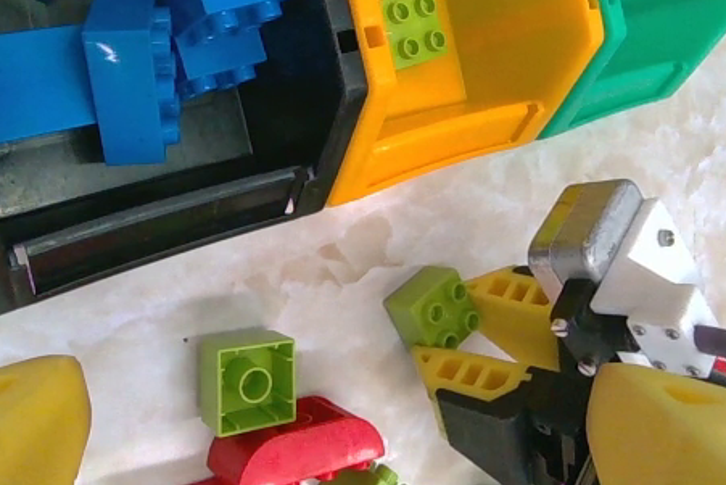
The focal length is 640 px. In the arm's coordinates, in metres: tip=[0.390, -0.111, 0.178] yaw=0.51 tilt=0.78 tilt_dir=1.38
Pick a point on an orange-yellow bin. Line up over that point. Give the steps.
Orange-yellow bin: at (506, 116)
Spot straight below the gripper: (98, 295)
Offset right in the image ≈ 0.159 m
Offset up in the image ≈ 0.075 m
Image right, in the arm's axes = (cos(yaw), sin(yaw)) = (cos(0.51), sin(0.51)) = (0.873, 0.488)
Image up, in the arm's axes = (-sin(yaw), cos(yaw)) = (-0.488, 0.873)
Move = offset right × image right + offset up × image up = 0.159 × (0.873, 0.488) + 0.075 × (-0.488, 0.873) = (0.102, 0.143) m
New position = tip + move = (0.390, -0.111) + (0.102, 0.143) = (0.492, 0.032) m
Distance to move = √(0.102² + 0.143²) = 0.176 m
Lined up to begin with (within 0.02 m)? 0.176 ≥ 0.02, so no
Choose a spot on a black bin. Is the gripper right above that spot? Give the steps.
Black bin: at (329, 76)
Spot straight below the gripper: (98, 295)
Offset right in the image ≈ 0.051 m
Offset up in the image ≈ 0.073 m
Image right, in the arm's axes = (cos(yaw), sin(yaw)) = (cos(0.51), sin(0.51)) = (0.873, 0.488)
Image up, in the arm's axes = (-sin(yaw), cos(yaw)) = (-0.488, 0.873)
Move = offset right × image right + offset up × image up = 0.051 × (0.873, 0.488) + 0.073 × (-0.488, 0.873) = (0.009, 0.089) m
New position = tip + move = (0.390, -0.111) + (0.009, 0.089) = (0.399, -0.022) m
Distance to move = √(0.009² + 0.089²) = 0.089 m
Lined up (within 0.02 m)? 0.089 ≥ 0.02, so no
